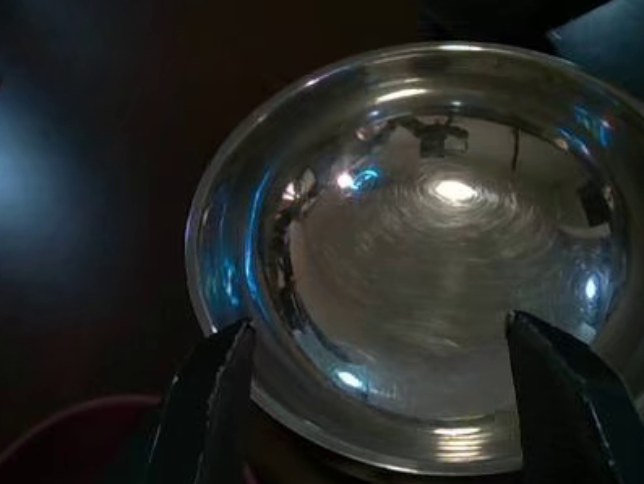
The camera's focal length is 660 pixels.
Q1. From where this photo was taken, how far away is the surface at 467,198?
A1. Around 25.8cm.

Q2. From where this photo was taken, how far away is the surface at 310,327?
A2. Around 23.2cm.

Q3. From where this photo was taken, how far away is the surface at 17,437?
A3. Around 24.4cm.

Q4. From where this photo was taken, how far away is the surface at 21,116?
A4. Around 35.8cm.

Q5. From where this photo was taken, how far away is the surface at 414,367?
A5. Around 22.0cm.

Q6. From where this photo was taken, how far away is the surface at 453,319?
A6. Around 23.1cm.

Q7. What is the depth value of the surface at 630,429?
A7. Around 7.6cm.

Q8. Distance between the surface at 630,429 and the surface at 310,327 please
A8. Around 16.2cm.

